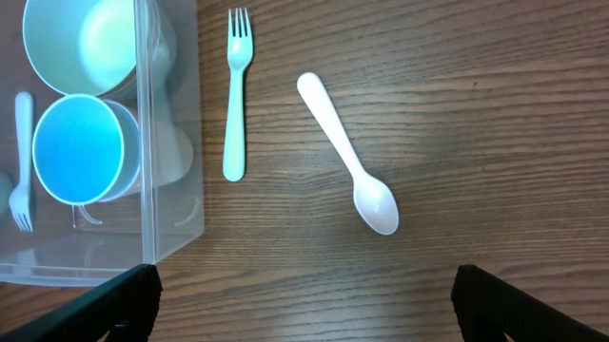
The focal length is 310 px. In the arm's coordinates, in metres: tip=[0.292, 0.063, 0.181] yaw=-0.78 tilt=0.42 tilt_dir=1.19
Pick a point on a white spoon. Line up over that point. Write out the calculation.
White spoon: at (373, 198)
Spot straight below the gripper: (338, 199)
Offset right in the picture ~ 0.030 m
Offset up in the picture ~ 0.003 m
Picture right, in the arm's axes = (cos(yaw), sin(yaw)) = (cos(-0.78), sin(-0.78)) = (0.711, -0.703)
Picture up, in the arm's axes = (-sin(yaw), cos(yaw)) = (0.703, 0.711)
Move = offset right * picture right + offset up * picture up = 0.030 * (0.711, -0.703) + 0.003 * (0.703, 0.711) = (0.023, -0.019) m
Goal = tip + move = (0.292, 0.063) + (0.023, -0.019) = (0.315, 0.044) m
Length of the move = sqrt(0.023**2 + (-0.019)**2) = 0.030 m
Lined up before moving (within 0.02 m)? 0.030 >= 0.02, so no
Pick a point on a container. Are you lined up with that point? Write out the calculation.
Container: at (89, 240)
Spot straight below the gripper: (338, 199)
Offset right in the picture ~ -0.265 m
Offset up in the picture ~ -0.052 m
Picture right, in the arm's axes = (cos(yaw), sin(yaw)) = (cos(-0.78), sin(-0.78)) = (0.711, -0.703)
Picture up, in the arm's axes = (-sin(yaw), cos(yaw)) = (0.703, 0.711)
Move = offset right * picture right + offset up * picture up = -0.265 * (0.711, -0.703) + (-0.052) * (0.703, 0.711) = (-0.225, 0.149) m
Goal = tip + move = (0.292, 0.063) + (-0.225, 0.149) = (0.067, 0.212) m
Length of the move = sqrt((-0.225)**2 + 0.149**2) = 0.270 m
Lined up (within 0.02 m)? 0.270 >= 0.02, so no
